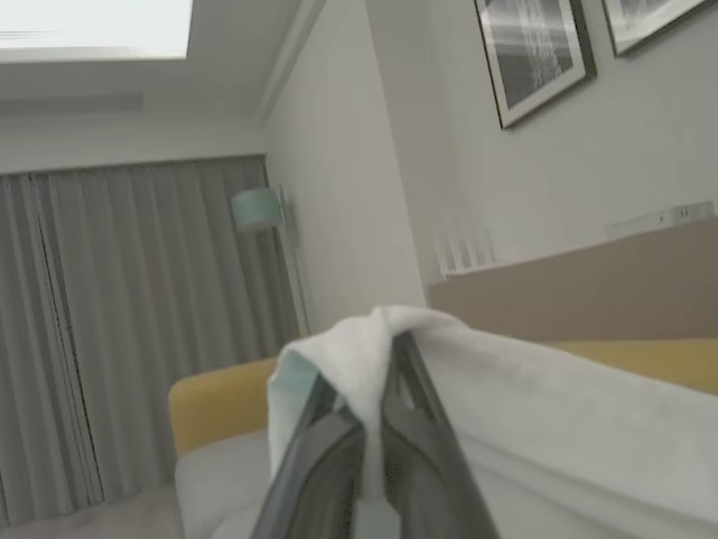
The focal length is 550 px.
[INFO] the surface at (27, 104) z distance from camera: 324 centimeters
[INFO] the surface at (637, 268) z distance from camera: 115 centimeters
[INFO] the surface at (150, 63) z distance from camera: 305 centimeters
